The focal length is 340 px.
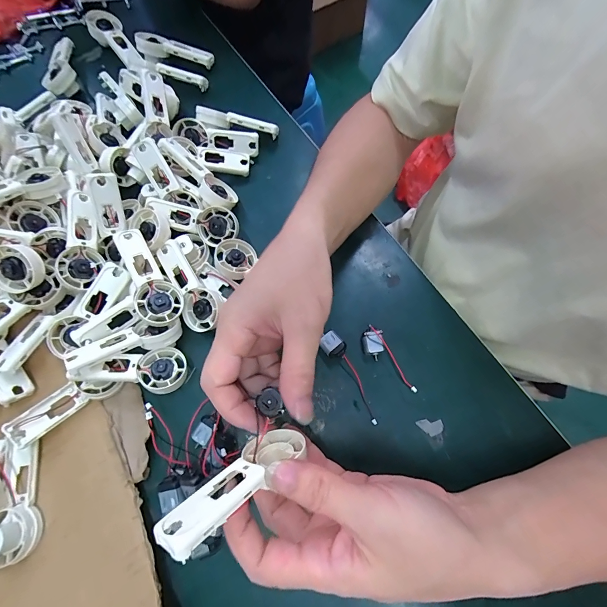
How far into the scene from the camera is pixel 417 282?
350 millimetres

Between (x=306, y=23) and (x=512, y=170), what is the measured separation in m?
0.569

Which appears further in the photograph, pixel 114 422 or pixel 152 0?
pixel 152 0

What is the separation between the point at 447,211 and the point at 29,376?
428mm

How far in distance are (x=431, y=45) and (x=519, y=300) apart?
226mm

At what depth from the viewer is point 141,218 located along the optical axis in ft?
1.083

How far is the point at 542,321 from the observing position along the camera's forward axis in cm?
28.0

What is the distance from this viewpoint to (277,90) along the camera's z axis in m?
0.618

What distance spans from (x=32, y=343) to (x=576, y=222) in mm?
431

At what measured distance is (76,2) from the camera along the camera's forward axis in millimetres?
453

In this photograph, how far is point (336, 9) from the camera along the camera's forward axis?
44.57 inches

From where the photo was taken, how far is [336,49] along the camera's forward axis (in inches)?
51.86

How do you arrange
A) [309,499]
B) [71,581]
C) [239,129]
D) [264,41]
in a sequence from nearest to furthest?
[309,499] → [71,581] → [239,129] → [264,41]

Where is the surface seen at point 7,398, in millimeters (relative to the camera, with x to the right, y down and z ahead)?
(-247, 79, 282)

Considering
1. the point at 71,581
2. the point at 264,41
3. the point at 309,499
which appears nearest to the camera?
the point at 309,499

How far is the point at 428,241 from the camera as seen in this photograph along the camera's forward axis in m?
0.379

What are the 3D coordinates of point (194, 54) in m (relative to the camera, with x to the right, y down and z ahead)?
(-0.134, -0.306, 0.416)

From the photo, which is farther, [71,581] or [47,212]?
[47,212]

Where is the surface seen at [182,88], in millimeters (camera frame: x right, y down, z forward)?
(-151, -268, 421)

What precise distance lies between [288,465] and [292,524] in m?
0.053

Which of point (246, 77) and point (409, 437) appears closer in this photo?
point (409, 437)

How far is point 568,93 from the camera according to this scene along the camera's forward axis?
0.200 meters

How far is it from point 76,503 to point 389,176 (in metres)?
0.394
